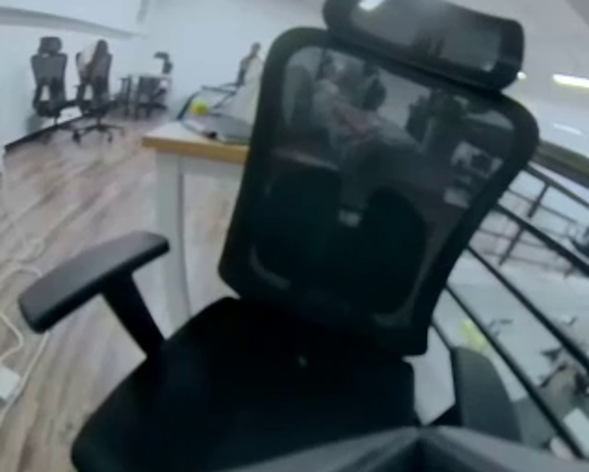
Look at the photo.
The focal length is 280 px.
**Question:** What's the z-distance of the surface at 216,244 from the camera? Roughly is fine.
**Answer:** 174 centimetres

**Question:** Does the surface at 171,350 appear closer to the camera than the surface at 513,140 in this picture?
**Answer:** No

**Question:** Which is more close to camera, the surface at 398,354 or the surface at 285,409?
**Answer:** The surface at 285,409

**Question:** how far apart the surface at 426,58 and the surface at 216,244
Roughly is fine.
**Answer:** 151 centimetres

**Question:** What depth does the camera see the surface at 426,58 at? Roughly is fine.
**Answer:** 43 centimetres

**Question:** How far is it from the surface at 266,413 over to the surface at 398,354? Roughly is fine.
**Answer:** 29 centimetres

**Question:** Straight-line distance, the surface at 285,409 to the surface at 513,140? Roughly is fine.
**Answer:** 61 centimetres

**Question:** How far back from the lens is the surface at 266,413? Roughly is fine.
**Answer:** 41 centimetres

